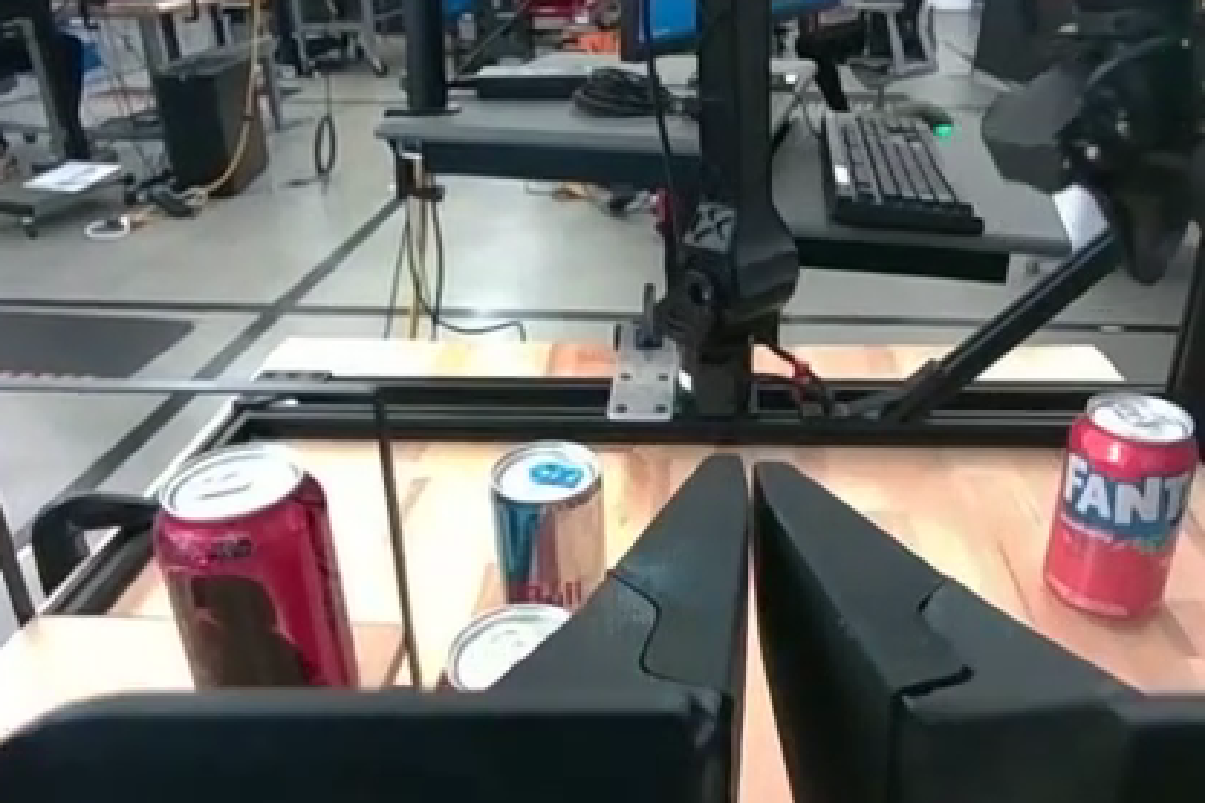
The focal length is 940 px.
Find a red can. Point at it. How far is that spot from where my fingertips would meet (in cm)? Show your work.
Where the fingertips would meet: at (751, 498), depth ≈ 11.0 cm
Red can: at (1128, 472), depth ≈ 49.2 cm
Forward = object depth - fingertip depth = 49.2 - 11.0 = 38.2 cm
Right of the fingertips ≈ 23.5 cm
Down from the fingertips ≈ 5.4 cm
Total distance = sqrt(forward^2 + right^2 + down^2) = sqrt(38.2^2 + 23.5^2 + 5.4^2) = 45.2 cm
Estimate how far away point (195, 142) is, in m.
3.969
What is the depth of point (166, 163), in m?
4.169
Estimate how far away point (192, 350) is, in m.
2.724
